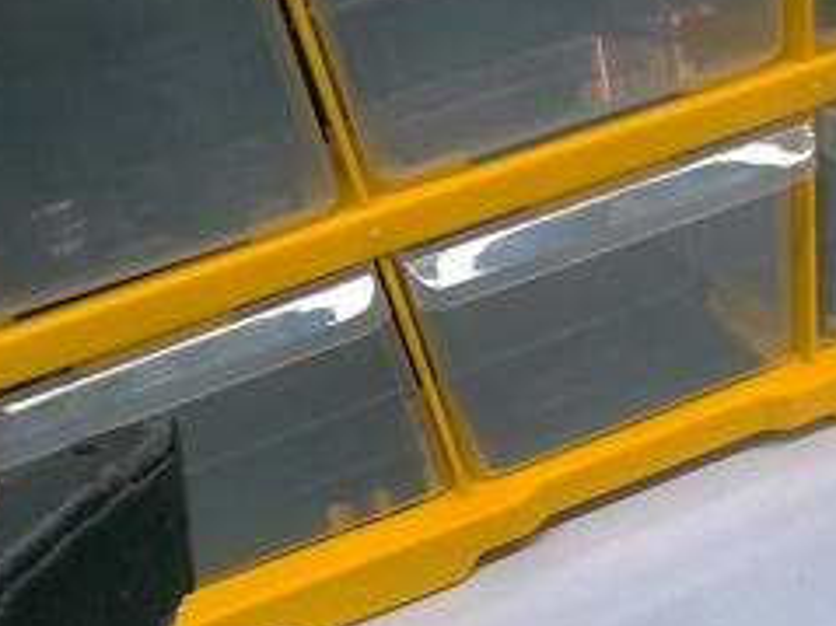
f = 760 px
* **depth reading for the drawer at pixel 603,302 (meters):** 0.221
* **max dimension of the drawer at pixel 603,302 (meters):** 0.112
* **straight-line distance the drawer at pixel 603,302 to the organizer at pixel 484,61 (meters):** 0.075
